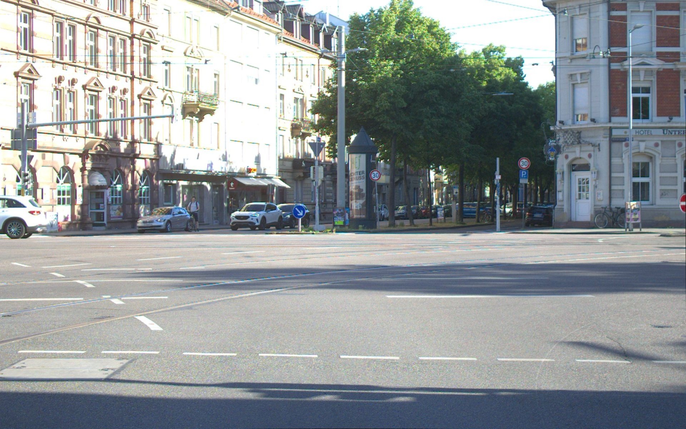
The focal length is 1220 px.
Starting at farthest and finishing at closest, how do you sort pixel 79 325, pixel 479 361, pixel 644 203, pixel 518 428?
pixel 644 203
pixel 79 325
pixel 479 361
pixel 518 428

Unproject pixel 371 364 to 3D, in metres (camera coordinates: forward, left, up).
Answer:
(10.66, -0.26, -1.33)

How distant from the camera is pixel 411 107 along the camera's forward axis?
70.4 m

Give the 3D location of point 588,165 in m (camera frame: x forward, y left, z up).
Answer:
(59.13, -11.99, 2.15)

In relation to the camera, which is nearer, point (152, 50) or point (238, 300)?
point (238, 300)

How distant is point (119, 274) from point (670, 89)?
137ft

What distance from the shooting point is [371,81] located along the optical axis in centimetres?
6691

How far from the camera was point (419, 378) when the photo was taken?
9.96 m

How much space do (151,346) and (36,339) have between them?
55.6 inches

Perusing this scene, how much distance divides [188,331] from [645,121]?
1882 inches

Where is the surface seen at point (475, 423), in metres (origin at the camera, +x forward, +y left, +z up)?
(8.02, -0.88, -1.39)

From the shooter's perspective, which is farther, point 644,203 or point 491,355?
point 644,203

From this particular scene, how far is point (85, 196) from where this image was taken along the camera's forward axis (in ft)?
220

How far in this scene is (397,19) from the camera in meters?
68.5

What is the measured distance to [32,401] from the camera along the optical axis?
27.5 ft

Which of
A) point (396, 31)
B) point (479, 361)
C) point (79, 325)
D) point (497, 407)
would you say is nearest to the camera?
point (497, 407)

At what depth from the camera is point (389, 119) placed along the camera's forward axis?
2666 inches

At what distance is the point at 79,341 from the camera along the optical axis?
38.5ft

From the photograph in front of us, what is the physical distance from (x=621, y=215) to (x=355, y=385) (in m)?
49.7

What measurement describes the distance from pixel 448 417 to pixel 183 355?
3.34 metres

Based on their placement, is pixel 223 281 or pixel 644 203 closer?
pixel 223 281

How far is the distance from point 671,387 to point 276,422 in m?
3.52

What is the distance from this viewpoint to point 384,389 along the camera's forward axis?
9.28 meters
